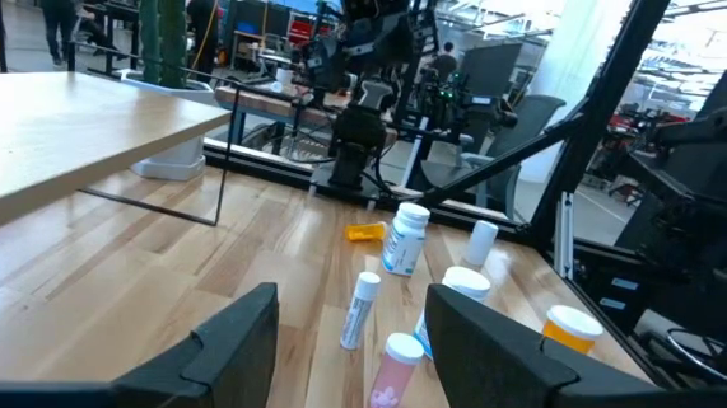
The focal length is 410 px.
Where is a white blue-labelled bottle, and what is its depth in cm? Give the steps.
Pixel: (405, 239)
Edges: (393, 273), (417, 205)
Span in the image = √((417 - 393)² + (273 - 205)²) = 72 px
Actual span ≈ 9.2 cm
Depth = focal length × actual span / span in the image = 410 × 9.2 / 72 = 52.4 cm
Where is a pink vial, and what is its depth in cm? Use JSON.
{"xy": [402, 356], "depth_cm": 28.3}
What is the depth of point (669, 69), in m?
3.59
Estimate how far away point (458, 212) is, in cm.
77.6
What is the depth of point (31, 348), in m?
0.29
